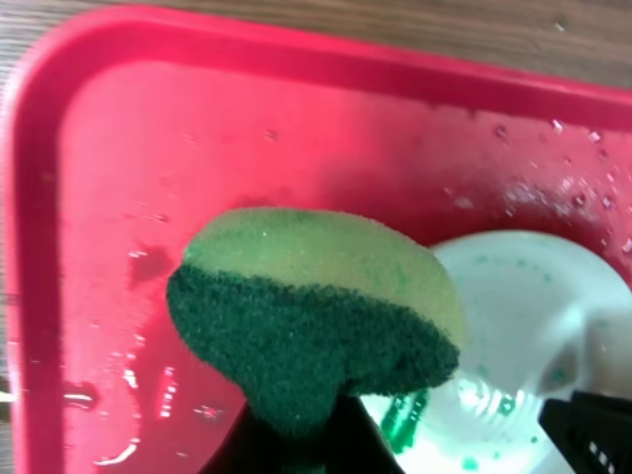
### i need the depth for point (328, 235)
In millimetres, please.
Maybe 79 millimetres.

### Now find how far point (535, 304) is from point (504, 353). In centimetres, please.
Somewhere around 3 centimetres.

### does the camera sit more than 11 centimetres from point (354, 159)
yes

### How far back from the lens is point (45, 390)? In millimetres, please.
Around 169 millimetres.

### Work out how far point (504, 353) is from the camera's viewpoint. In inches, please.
8 inches from the camera.

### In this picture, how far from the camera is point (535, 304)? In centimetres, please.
It's about 21 centimetres away.

